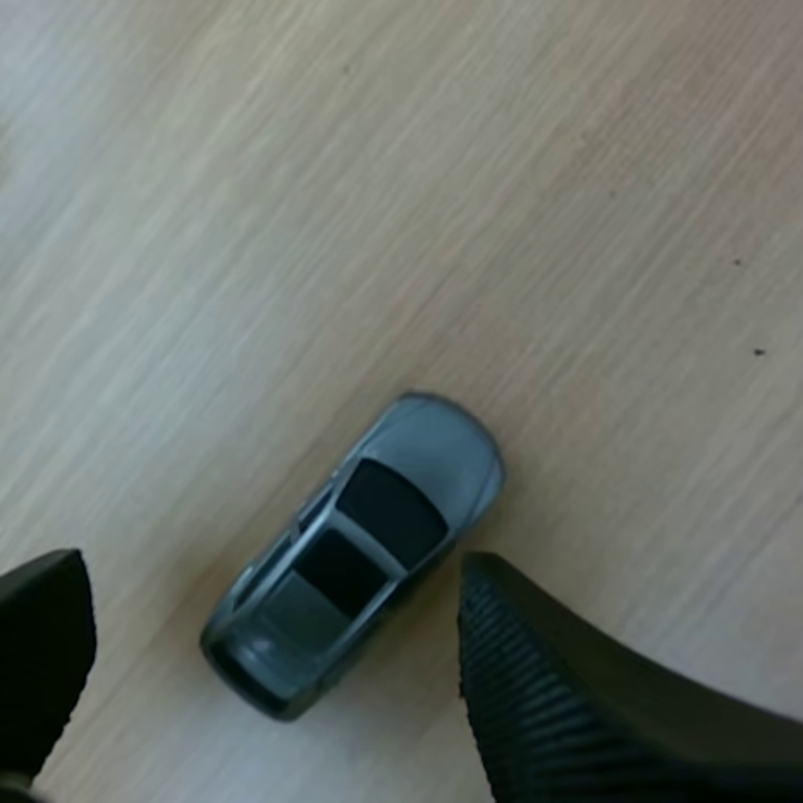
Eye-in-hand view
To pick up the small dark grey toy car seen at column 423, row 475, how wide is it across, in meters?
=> roughly 0.024 meters
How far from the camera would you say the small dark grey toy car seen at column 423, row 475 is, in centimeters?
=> roughly 12.0 centimeters
